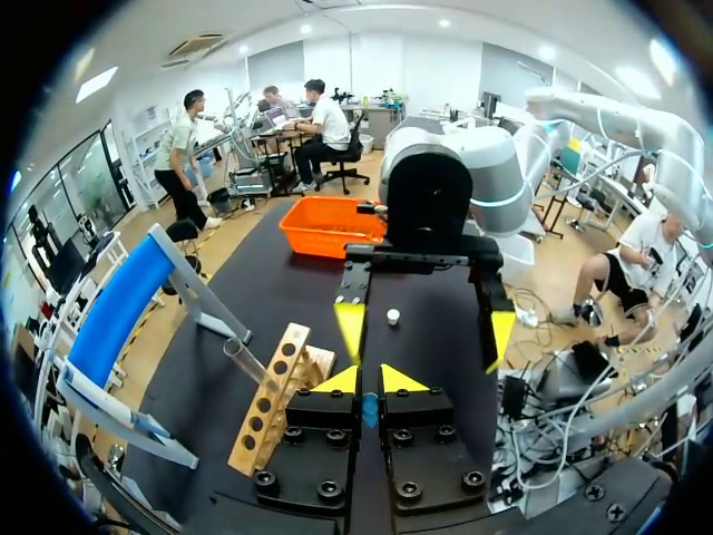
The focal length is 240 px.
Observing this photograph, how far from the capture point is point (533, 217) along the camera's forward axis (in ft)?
6.586

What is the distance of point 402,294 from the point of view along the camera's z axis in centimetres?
49.9

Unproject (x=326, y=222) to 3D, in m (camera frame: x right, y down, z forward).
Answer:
(-0.116, -0.160, 0.645)

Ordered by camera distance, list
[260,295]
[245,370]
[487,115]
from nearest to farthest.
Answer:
[245,370] → [260,295] → [487,115]

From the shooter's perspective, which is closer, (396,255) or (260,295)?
(396,255)

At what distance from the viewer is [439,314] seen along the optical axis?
0.462m

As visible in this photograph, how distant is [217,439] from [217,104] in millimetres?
3837

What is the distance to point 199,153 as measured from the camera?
6.689 ft

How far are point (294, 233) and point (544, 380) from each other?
1.189 meters

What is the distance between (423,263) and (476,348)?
0.301 meters

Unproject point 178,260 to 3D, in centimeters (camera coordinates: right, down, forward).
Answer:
(-28.7, -2.9, 27.4)

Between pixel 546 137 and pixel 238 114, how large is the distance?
11.054 feet

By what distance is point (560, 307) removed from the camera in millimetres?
1363

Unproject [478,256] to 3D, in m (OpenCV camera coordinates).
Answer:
(0.091, -0.018, 0.181)

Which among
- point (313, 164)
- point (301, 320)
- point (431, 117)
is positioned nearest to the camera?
point (301, 320)

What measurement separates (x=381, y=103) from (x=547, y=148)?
373.7 cm

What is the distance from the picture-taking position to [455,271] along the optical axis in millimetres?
545

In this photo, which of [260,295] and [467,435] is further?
[260,295]

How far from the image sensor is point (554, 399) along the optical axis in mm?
687

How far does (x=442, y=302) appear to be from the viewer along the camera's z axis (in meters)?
0.482

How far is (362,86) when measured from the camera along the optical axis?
3.737 m

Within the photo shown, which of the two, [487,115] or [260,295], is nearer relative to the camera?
[260,295]

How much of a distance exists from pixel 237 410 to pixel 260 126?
15.152 feet
